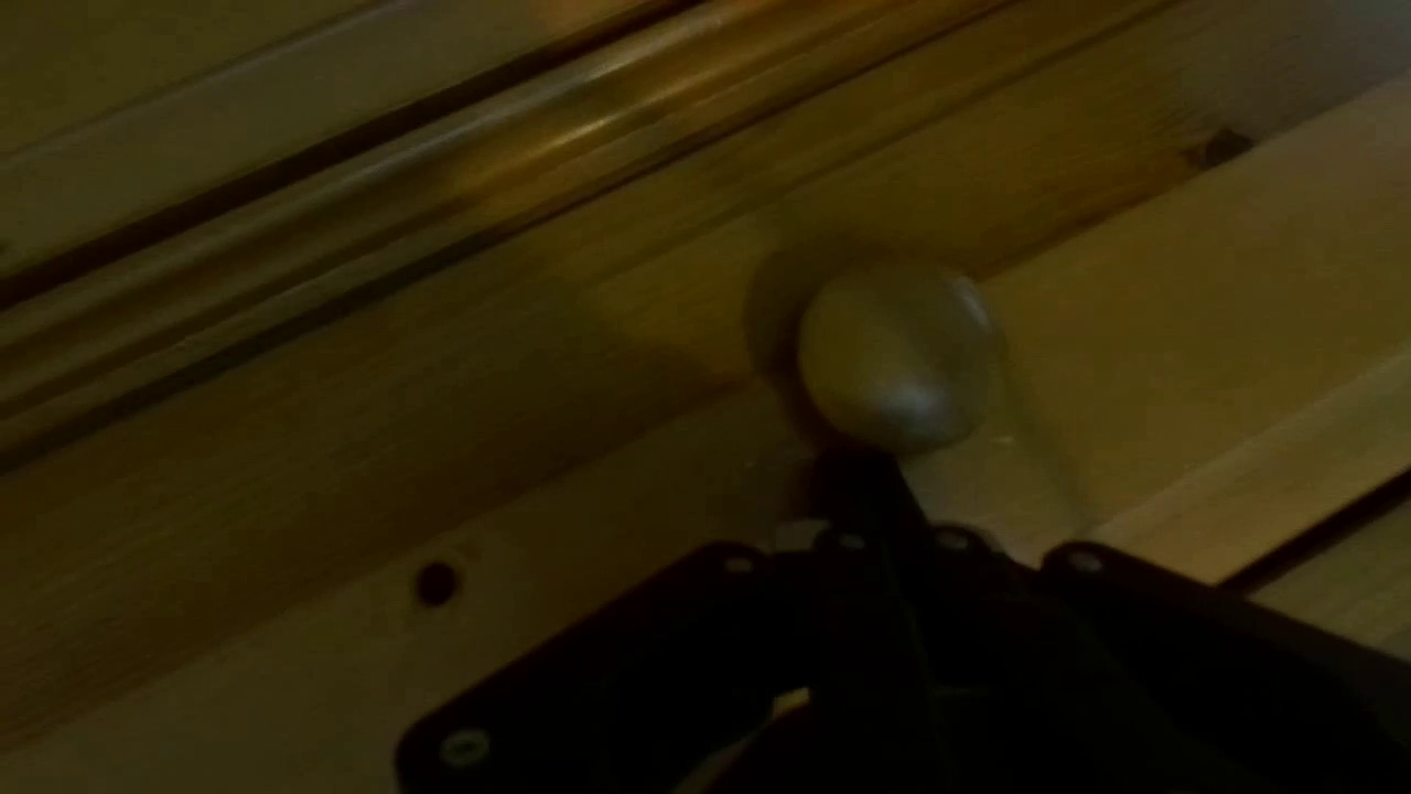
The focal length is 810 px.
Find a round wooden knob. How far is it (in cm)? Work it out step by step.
Location: (898, 340)
Edge pixels: (798, 357), (998, 357)
Apparent size = 998 - 798 = 200 px
Real size ~ 4.0 cm
Distance from the camera = focal length * real size / apparent size = 810 * 4.0 / 200 = 16.2 cm
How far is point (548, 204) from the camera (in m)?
0.19
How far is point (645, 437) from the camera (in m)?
0.17
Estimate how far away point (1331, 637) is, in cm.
10.3
